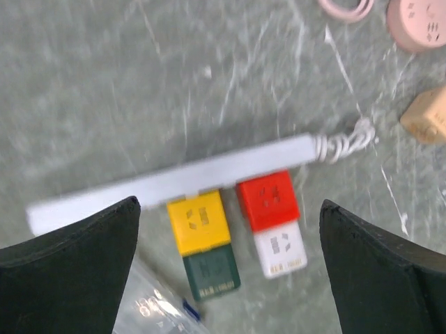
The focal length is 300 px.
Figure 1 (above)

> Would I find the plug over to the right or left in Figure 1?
right
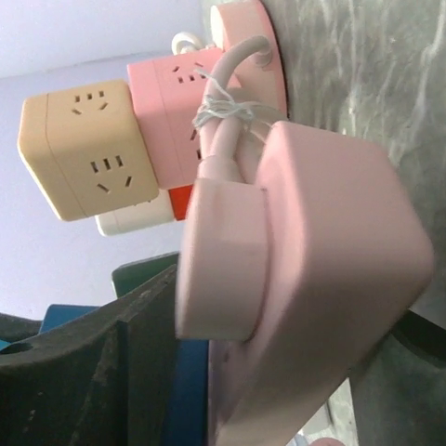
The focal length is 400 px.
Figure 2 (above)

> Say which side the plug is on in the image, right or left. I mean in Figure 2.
left
